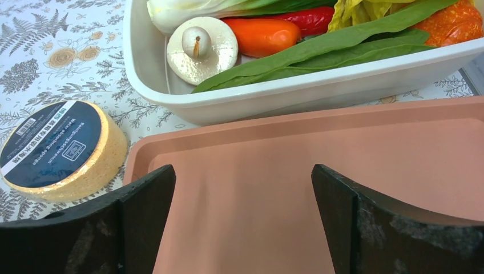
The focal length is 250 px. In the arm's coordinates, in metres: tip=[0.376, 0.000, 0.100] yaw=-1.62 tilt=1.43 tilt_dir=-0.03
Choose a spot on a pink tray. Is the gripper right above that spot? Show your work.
Pink tray: at (244, 228)
Where the gripper would land: (252, 204)
Error right in the picture: about -0.007 m
Error up in the picture: about -0.018 m
Picture right, in the arm's axes = (cos(yaw), sin(yaw)) = (cos(-1.62), sin(-1.62)) = (-0.049, -0.999)
Picture up, in the arm's axes = (-sin(yaw), cos(yaw)) = (0.999, -0.049)
Move = error right * picture right + error up * picture up = -0.007 * (-0.049, -0.999) + (-0.018) * (0.999, -0.049) = (-0.018, 0.008) m
Target = tip + move = (0.376, 0.000) + (-0.018, 0.008) = (0.358, 0.008) m
Distance to move = sqrt((-0.018)^2 + 0.008^2) = 0.01970 m
Lined up (within 0.02 m)? 0.01970 < 0.02, so yes
